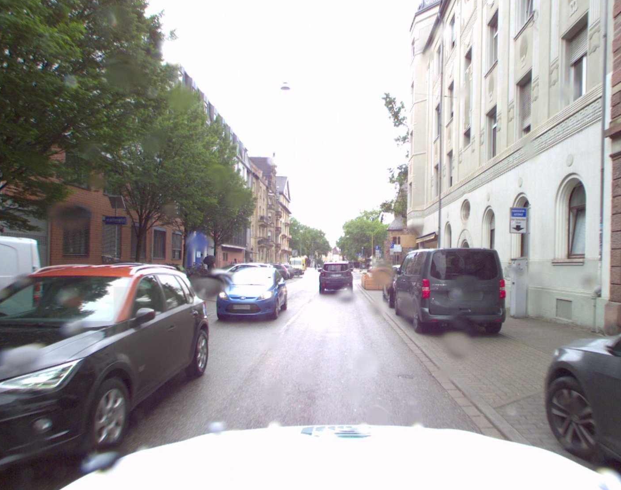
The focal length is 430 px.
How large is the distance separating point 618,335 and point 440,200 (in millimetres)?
22263

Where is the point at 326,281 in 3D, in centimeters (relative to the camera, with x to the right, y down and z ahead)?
(80, 187, 2193)

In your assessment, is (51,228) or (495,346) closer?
(495,346)

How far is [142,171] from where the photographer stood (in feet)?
70.8

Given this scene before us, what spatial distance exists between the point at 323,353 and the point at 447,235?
17491mm

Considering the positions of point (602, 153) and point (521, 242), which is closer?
point (602, 153)

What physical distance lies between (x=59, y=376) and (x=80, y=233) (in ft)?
97.7

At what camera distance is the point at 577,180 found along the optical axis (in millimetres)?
10584

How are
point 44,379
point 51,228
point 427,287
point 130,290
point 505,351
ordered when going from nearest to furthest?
point 44,379 → point 130,290 → point 505,351 → point 427,287 → point 51,228

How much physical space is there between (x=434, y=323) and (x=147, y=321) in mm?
6389

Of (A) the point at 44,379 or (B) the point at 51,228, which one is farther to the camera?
(B) the point at 51,228

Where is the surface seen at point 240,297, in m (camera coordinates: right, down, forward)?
(-1.91, 1.42, 11.70)

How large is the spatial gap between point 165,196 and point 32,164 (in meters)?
12.1

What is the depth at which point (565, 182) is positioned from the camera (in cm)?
1087

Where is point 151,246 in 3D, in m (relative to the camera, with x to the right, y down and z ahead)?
(-12.05, 0.25, 33.28)

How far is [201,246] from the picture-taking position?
167 ft

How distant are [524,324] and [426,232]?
57.6ft

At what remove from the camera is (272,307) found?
11894 millimetres

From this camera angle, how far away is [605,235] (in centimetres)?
877

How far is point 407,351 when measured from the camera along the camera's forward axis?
7.29m

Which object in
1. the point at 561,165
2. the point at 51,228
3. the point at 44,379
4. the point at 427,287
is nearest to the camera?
the point at 44,379

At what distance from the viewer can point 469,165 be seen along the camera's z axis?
1922cm

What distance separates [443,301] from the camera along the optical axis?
887 centimetres
